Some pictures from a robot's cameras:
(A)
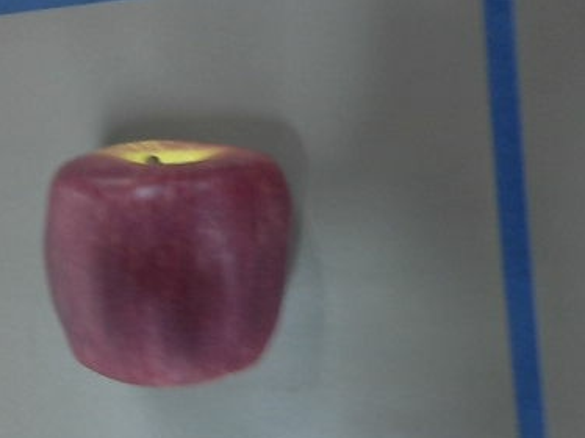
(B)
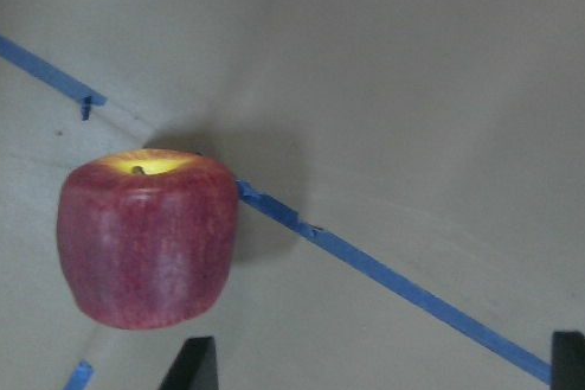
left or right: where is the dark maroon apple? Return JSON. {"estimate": "left"}
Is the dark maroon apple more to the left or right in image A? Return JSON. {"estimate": "left"}
